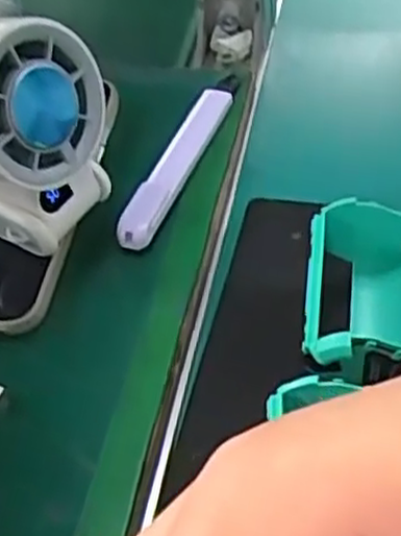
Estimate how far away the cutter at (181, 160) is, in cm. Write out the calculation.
Edge pixels: (219, 88), (123, 249)
Actual size across the view ~ 9.2 cm
Size in pixels = sqrt((219 - 123)**2 + (249 - 88)**2) = 187 px
Focal length ~ 770 px
Depth = focal length * actual size / size in pixels = 770 * 9.2 / 187 = 37.9 cm
